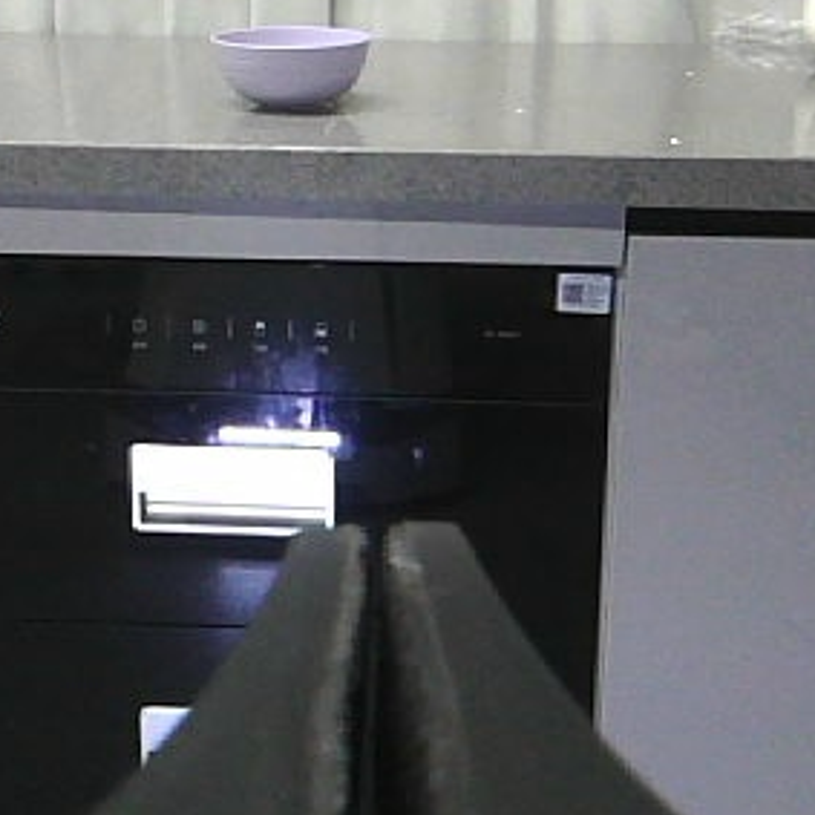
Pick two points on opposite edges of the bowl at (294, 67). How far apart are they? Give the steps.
Real size ≈ 11.4 cm
Edges: (220, 67), (361, 67)
Size in the image = 361 − 220 = 141 px
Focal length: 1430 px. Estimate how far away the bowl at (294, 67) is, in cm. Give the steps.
Distance from the camera = focal length × real size ÷ size in the image = 1430 × 11.4 ÷ 141 = 115.6 cm
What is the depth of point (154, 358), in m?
1.112
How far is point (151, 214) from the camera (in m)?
1.073
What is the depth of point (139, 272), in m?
1.092
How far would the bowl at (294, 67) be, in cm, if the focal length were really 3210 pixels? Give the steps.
Distance from the camera = focal length × real size ÷ size in the image = 3210 × 11.4 ÷ 141 = 259.5 cm
